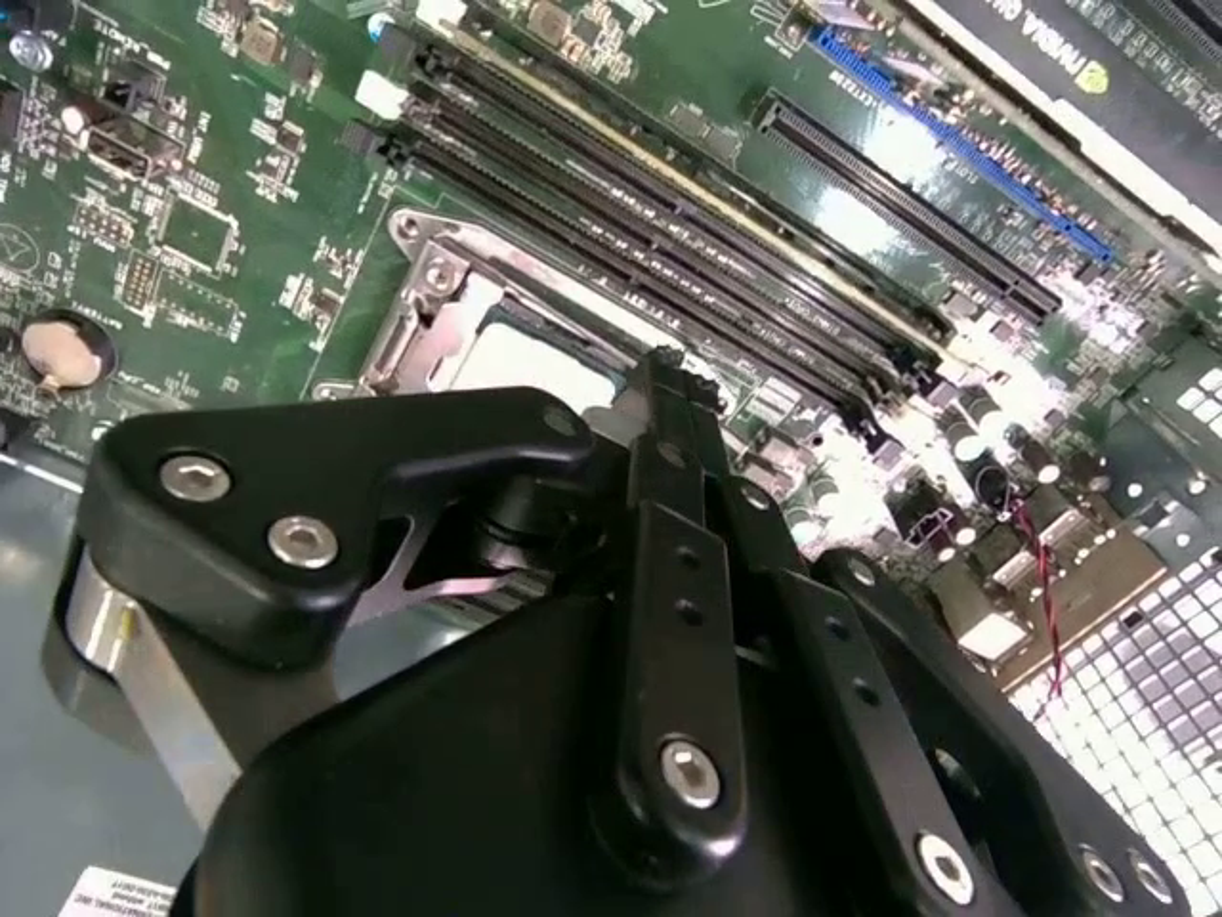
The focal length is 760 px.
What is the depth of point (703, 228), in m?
0.183
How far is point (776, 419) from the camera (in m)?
0.215
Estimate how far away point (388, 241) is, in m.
0.189
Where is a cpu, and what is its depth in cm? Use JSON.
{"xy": [526, 358], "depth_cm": 19.7}
